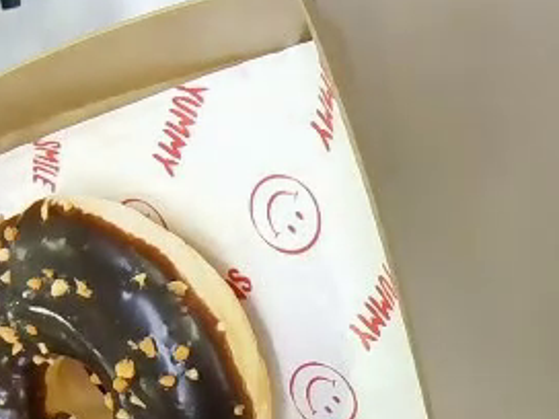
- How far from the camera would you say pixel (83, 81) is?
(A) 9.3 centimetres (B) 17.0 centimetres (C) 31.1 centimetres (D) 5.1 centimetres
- B
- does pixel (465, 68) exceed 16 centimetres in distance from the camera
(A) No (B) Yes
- B
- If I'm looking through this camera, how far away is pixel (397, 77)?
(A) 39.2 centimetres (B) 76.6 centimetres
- A
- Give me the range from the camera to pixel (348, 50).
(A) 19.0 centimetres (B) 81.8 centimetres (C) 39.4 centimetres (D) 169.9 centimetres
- C
